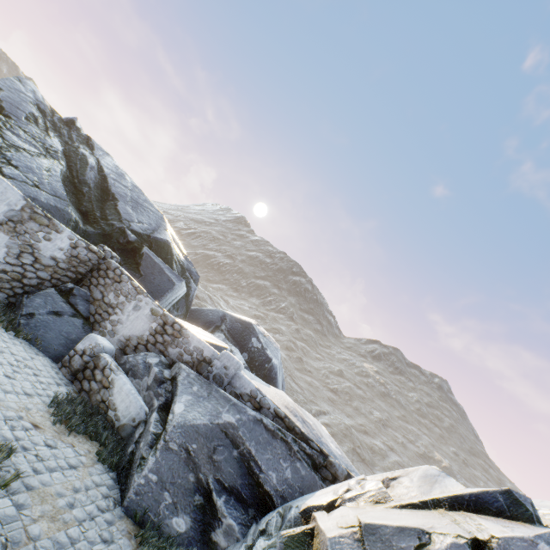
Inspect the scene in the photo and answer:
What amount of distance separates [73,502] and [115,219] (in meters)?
11.3

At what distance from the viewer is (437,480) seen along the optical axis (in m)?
5.63

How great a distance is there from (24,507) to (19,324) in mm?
5725

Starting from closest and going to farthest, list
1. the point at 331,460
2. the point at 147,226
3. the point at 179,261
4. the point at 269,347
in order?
1. the point at 331,460
2. the point at 147,226
3. the point at 179,261
4. the point at 269,347

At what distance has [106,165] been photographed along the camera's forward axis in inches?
593

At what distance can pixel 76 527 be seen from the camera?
4152 millimetres

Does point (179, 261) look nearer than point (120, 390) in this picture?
No

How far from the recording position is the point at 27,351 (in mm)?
7230

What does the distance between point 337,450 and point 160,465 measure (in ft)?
35.2

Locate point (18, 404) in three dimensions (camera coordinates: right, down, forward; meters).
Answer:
(-5.07, 2.56, 5.44)

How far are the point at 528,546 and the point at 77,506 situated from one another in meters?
6.40

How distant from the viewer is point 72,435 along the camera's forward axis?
579 cm

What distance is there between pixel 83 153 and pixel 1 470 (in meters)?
14.9

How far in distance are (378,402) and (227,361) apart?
63.7 metres

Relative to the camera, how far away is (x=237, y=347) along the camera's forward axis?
1748 centimetres

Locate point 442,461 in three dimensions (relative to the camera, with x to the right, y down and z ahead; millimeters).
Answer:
(30998, 34505, 51000)

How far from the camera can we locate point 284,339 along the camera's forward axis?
59.8 meters

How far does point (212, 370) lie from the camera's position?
7.96 metres

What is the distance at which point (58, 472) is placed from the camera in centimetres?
475

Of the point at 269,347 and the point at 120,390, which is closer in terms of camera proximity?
the point at 120,390

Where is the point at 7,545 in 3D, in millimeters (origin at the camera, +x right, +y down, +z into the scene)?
(-3255, 3286, 3344)

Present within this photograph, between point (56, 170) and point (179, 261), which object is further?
point (179, 261)

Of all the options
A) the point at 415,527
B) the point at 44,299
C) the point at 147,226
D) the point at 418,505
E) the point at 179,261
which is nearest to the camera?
the point at 415,527
